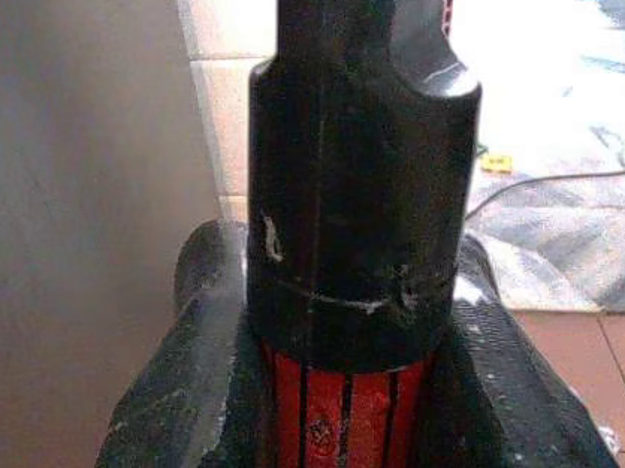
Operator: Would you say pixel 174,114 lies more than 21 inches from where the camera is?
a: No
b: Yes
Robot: b
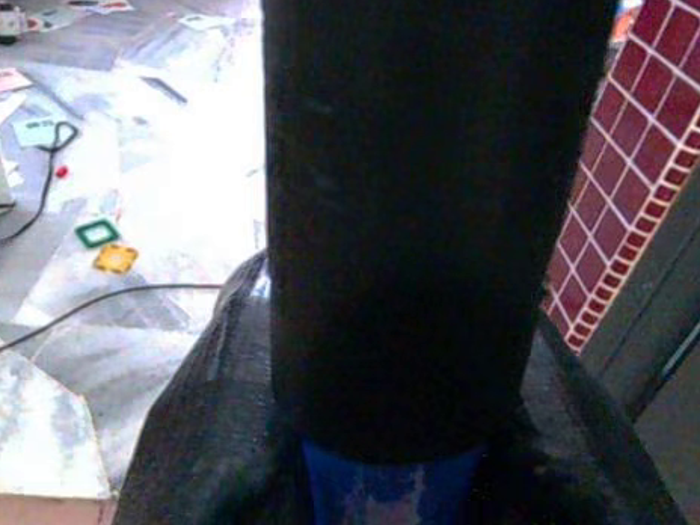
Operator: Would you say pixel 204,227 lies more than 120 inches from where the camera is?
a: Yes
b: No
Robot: b
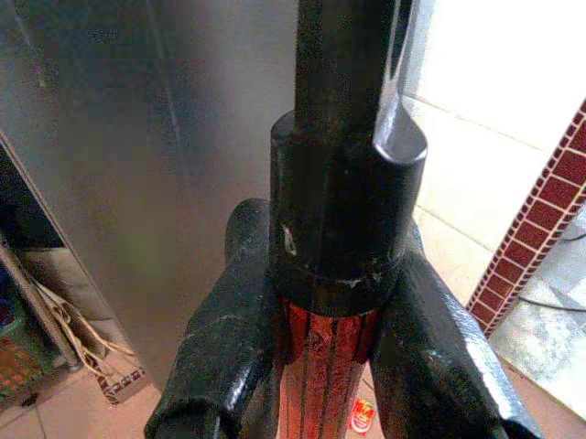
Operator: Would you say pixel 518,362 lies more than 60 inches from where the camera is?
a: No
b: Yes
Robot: a
